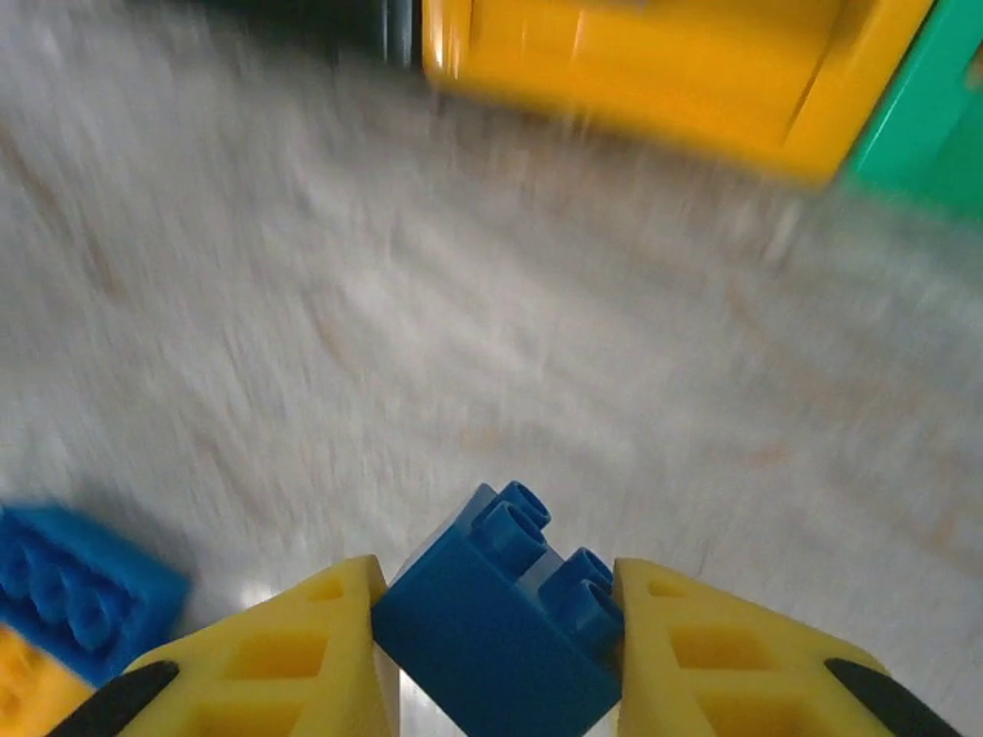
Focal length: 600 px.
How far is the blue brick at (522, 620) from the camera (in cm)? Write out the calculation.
True size ≈ 3.0 cm
Edge pixels: (439, 706), (590, 551)
Size in the image = √((590 - 439)² + (706 - 551)²) = 216 px
Depth = focal length · true size / size in the image = 600 · 3.0 / 216 = 8.3 cm
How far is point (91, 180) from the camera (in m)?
0.234
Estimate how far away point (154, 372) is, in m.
0.215
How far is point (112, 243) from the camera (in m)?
0.227
